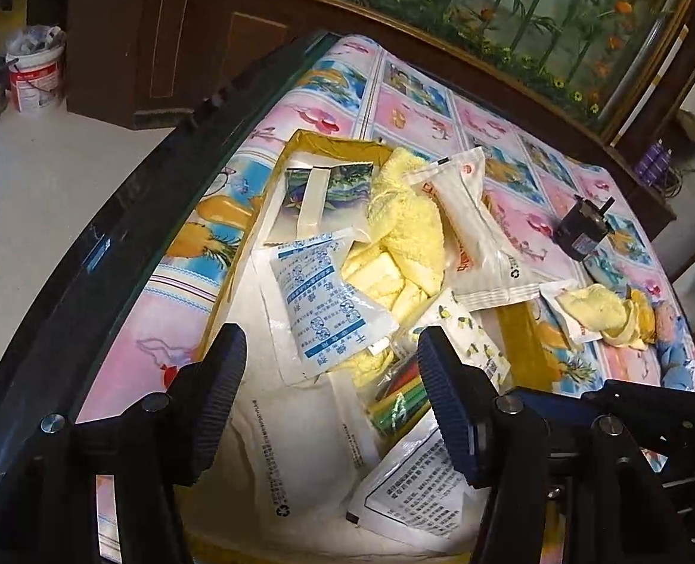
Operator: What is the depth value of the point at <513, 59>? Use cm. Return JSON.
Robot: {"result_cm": 112.7}
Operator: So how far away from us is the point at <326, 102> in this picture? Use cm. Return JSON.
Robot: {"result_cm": 37.7}
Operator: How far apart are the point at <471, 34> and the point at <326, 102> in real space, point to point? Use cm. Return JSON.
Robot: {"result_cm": 111.0}
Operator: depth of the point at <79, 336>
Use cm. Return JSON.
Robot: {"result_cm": 15.2}
